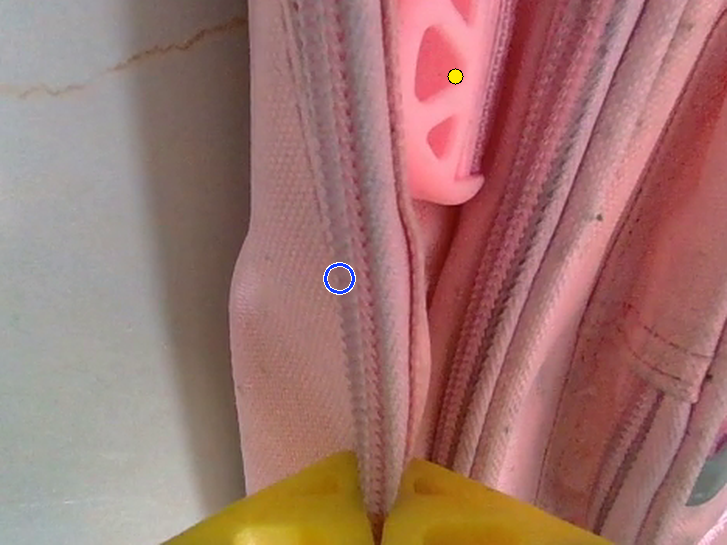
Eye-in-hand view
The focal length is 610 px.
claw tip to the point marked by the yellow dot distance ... 61 millimetres
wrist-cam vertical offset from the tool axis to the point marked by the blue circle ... up 37 millimetres
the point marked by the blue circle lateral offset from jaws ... left 6 millimetres
